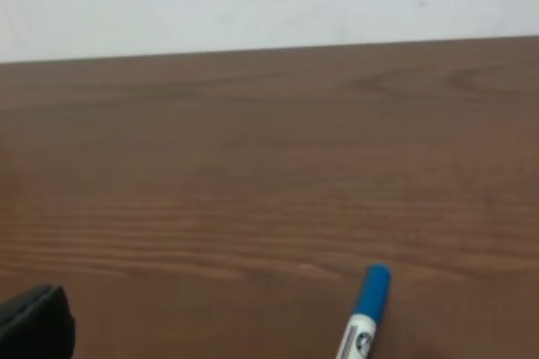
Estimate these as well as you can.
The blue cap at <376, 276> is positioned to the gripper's right.
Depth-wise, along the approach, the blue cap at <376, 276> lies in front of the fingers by 167 mm.
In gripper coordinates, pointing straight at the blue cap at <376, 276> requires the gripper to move down.
